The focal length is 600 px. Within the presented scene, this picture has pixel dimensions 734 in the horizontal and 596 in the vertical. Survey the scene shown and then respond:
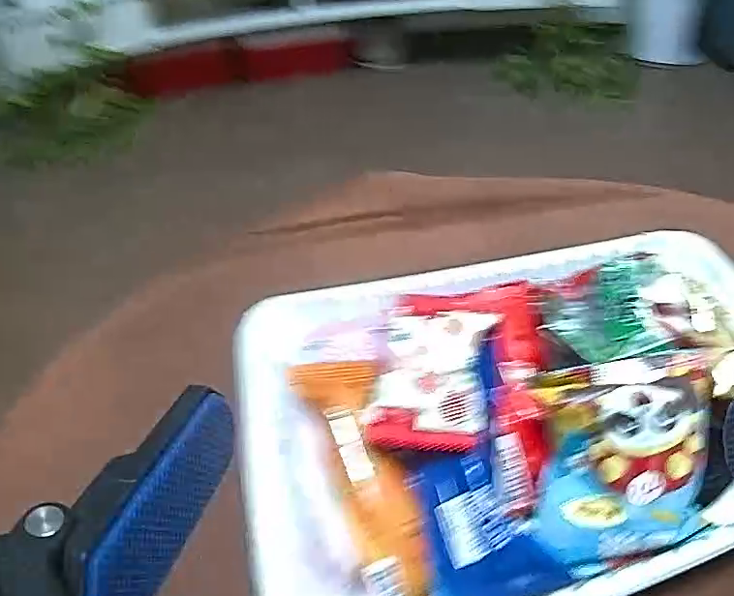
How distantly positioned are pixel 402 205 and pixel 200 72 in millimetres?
1712

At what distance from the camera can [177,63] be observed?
72.61 inches

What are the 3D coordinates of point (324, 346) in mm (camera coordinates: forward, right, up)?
(310, -22, -25)

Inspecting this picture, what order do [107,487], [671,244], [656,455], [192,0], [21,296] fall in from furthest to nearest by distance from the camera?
[192,0], [21,296], [671,244], [656,455], [107,487]

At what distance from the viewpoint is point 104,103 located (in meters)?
1.744

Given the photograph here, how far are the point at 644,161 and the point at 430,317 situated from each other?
1.357 m

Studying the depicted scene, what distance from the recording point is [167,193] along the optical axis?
57.59 inches

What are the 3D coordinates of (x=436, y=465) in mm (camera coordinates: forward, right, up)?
(235, 26, -68)

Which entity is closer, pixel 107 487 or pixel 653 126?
pixel 107 487

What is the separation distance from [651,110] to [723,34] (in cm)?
59.8

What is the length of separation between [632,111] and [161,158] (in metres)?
1.389

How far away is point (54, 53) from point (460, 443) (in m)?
1.967

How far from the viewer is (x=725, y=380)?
228 millimetres

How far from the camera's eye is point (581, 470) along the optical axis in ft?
0.727

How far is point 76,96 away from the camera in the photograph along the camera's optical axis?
1.722 metres

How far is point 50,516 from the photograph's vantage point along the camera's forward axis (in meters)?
0.075

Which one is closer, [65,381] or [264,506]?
[264,506]

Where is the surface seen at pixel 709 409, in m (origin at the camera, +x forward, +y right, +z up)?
(0.220, 0.142, -0.051)

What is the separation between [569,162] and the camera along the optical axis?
55.41 inches

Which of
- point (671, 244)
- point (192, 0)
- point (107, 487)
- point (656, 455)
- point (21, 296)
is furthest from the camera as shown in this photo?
point (192, 0)

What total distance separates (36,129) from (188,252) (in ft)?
3.366

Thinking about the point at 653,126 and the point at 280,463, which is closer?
the point at 280,463

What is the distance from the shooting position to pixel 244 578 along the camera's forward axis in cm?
25.2
